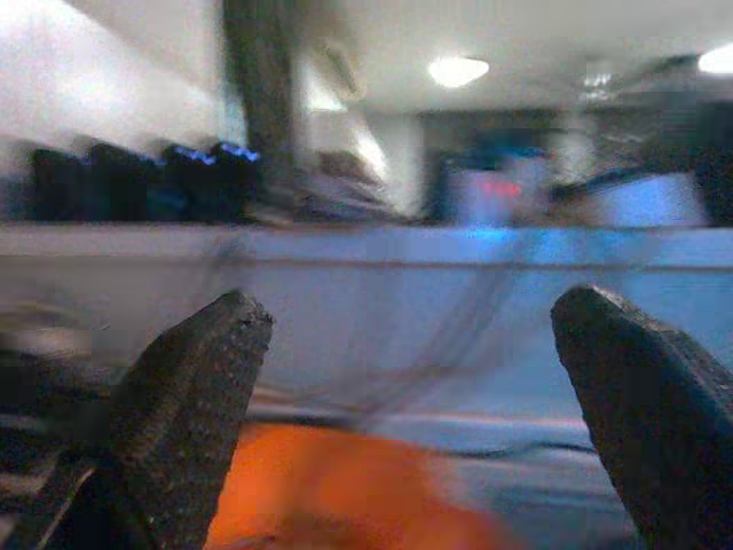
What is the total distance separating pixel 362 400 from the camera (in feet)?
1.811

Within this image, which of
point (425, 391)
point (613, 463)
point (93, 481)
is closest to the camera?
point (93, 481)

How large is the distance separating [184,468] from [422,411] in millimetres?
499

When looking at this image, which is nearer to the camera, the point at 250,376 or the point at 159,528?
the point at 159,528

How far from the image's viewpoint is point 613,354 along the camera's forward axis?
80 mm

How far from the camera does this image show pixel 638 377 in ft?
0.239

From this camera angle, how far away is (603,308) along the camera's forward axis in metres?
0.087

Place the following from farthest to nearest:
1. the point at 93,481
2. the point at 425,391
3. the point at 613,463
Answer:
the point at 425,391 > the point at 613,463 > the point at 93,481

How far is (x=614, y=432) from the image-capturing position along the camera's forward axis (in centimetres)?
7.8

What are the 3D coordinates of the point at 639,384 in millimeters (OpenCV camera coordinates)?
(43, 17, 73)

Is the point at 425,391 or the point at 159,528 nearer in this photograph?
the point at 159,528

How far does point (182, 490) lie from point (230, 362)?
23 mm

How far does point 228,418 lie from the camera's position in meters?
0.081

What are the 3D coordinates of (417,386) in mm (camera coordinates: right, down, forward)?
(57, 129, 540)

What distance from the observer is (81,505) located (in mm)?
55

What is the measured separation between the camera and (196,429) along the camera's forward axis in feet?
0.225

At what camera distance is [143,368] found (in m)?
0.069

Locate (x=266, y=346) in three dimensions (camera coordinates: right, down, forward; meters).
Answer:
(-0.022, 0.016, 0.101)

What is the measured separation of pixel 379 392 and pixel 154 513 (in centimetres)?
50.1

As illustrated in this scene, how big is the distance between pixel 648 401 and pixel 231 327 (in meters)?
0.069

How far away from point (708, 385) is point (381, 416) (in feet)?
1.665

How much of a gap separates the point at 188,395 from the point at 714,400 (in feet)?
0.236
